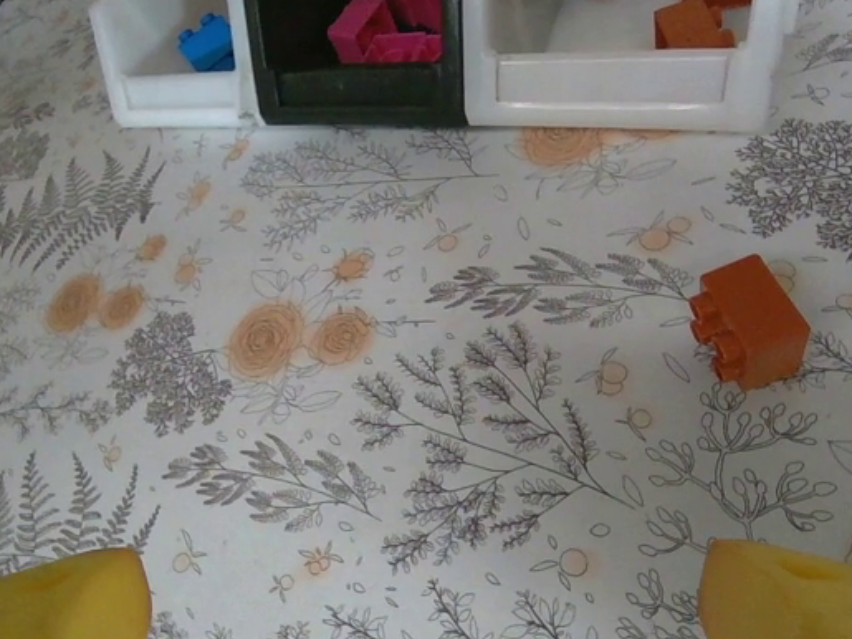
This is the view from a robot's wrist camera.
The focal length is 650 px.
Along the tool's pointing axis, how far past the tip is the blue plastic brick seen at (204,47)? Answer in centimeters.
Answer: 34 centimeters
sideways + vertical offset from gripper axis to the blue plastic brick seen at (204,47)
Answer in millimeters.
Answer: left by 122 millimeters, up by 64 millimeters
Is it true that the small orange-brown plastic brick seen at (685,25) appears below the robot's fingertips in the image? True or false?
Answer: false
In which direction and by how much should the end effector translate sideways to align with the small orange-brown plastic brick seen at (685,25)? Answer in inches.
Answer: right by 4 inches
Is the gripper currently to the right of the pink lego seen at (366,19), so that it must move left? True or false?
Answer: true
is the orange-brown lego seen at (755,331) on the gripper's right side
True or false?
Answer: true
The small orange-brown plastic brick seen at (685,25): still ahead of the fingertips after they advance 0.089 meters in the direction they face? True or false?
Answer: true
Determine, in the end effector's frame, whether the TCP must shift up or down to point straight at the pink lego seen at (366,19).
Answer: up
